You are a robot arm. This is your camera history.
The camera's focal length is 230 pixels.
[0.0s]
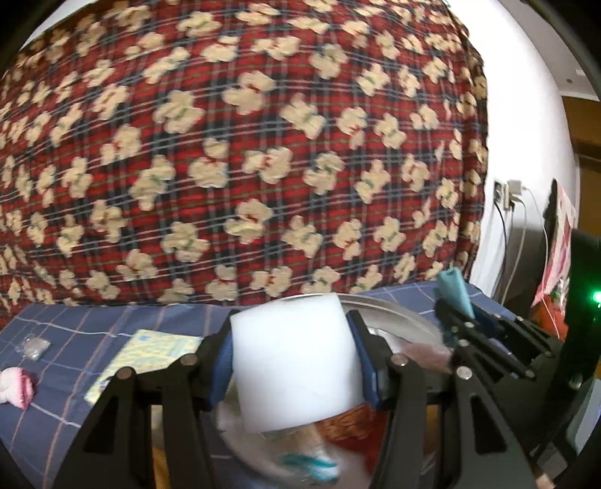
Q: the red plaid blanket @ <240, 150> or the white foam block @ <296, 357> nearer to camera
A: white foam block
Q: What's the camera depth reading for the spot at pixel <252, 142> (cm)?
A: 31.4
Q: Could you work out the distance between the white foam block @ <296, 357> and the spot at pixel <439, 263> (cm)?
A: 56.7
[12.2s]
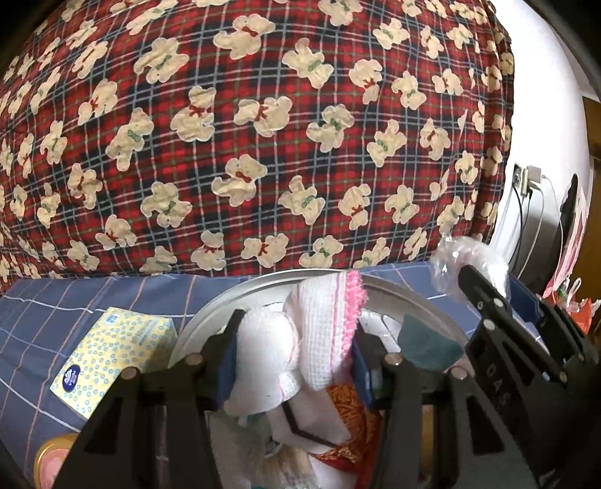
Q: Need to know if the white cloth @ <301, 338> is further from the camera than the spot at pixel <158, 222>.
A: Nope
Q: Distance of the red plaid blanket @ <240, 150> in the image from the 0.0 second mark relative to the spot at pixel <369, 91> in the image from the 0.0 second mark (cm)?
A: 27.1
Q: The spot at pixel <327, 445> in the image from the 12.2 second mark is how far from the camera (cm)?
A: 11.0
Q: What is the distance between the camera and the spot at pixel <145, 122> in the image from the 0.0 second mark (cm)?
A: 24.8
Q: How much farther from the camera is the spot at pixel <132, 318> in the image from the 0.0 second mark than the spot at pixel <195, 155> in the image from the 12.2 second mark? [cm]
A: 6.7
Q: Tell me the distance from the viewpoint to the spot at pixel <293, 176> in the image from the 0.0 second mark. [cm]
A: 35.4
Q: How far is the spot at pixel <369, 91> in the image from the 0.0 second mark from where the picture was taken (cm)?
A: 33.3
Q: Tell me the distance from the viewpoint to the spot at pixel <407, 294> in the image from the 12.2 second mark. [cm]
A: 24.3
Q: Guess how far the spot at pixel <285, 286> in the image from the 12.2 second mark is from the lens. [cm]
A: 27.4
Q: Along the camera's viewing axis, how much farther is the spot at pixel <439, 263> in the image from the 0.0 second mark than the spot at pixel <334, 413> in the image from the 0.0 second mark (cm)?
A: 43.6
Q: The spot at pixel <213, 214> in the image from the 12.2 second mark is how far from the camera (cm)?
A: 30.9
